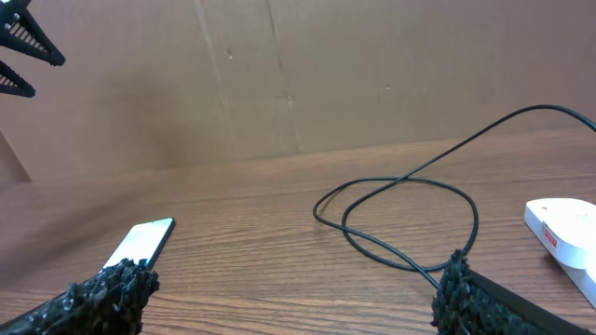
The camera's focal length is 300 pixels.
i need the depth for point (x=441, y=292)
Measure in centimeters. 9.5 cm
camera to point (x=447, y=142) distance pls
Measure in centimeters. 56.3 cm
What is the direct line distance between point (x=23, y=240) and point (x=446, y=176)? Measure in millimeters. 757 mm
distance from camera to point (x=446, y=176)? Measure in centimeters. 46.4 cm
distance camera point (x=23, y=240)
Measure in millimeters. 560 mm
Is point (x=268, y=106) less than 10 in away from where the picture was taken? no
